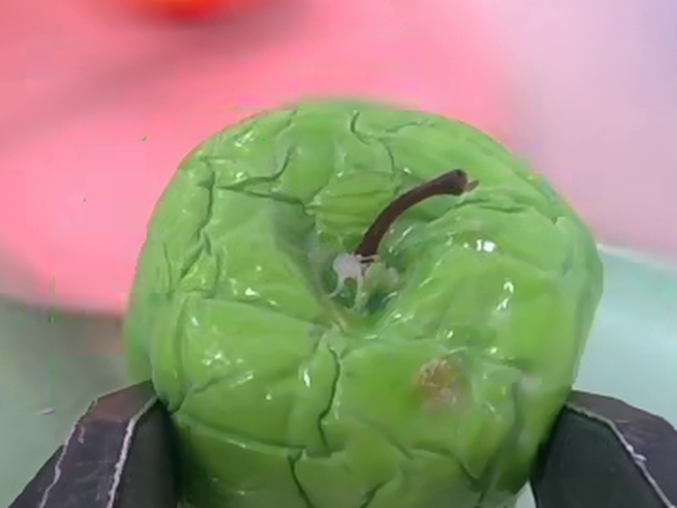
depth at pixel column 546, row 351 - 82mm
measured depth of pixel column 430, row 284 - 84mm
pixel column 383, row 231 depth beyond pixel column 630, row 488 - 21mm
lens-to-pixel column 348, row 423 distance - 76mm
pixel column 541, row 238 z distance from camera - 89mm
sensor-to-pixel column 255, row 202 distance - 92mm
line length pixel column 430, row 284 to pixel column 541, row 238 - 15mm
